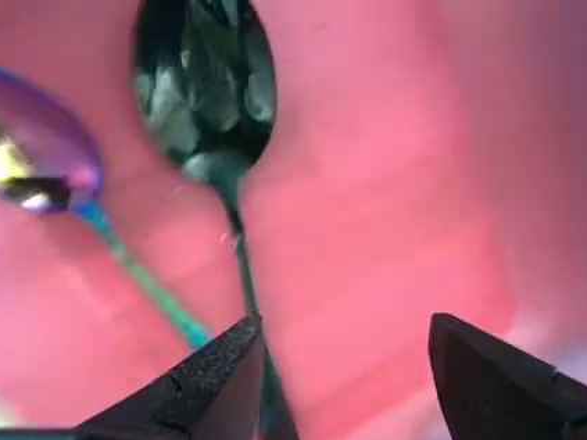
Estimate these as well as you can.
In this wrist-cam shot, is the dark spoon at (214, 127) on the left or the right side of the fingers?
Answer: Left.
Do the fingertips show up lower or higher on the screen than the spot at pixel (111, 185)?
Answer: Lower.
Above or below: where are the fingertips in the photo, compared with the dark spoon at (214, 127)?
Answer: Below.
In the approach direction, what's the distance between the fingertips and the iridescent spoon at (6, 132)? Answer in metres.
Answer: Approximately 0.026m.
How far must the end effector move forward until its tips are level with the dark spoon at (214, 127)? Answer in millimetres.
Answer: Approximately 48mm.
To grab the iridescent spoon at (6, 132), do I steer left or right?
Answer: Left.
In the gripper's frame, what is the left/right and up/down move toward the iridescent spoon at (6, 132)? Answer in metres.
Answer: 0.090m to the left; 0.045m up.
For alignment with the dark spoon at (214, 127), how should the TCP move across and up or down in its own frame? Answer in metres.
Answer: 0.039m to the left; 0.045m up.
